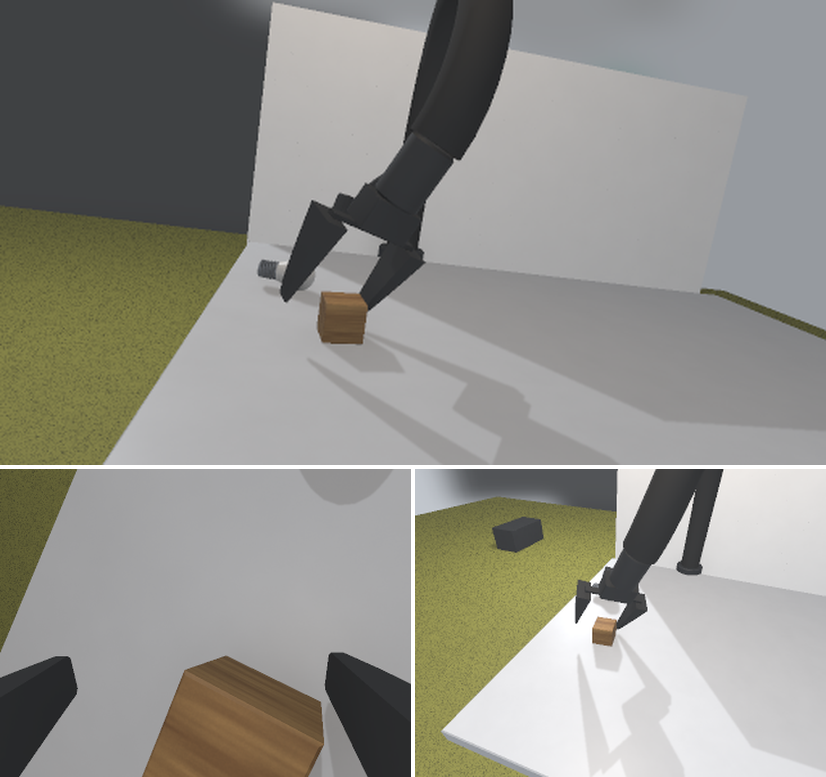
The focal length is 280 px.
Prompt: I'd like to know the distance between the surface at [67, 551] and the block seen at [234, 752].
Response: 14.3 centimetres

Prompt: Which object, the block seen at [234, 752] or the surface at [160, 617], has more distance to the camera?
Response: The surface at [160, 617]

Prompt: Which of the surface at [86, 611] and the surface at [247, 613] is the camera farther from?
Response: The surface at [86, 611]

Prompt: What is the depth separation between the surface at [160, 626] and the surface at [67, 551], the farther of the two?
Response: 2.3 centimetres

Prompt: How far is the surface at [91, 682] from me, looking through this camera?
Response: 15.5 centimetres

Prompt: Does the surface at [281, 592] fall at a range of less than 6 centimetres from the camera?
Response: No

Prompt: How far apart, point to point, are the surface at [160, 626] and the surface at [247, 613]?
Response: 4.4 centimetres

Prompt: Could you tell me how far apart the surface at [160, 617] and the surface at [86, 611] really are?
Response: 4.7 centimetres

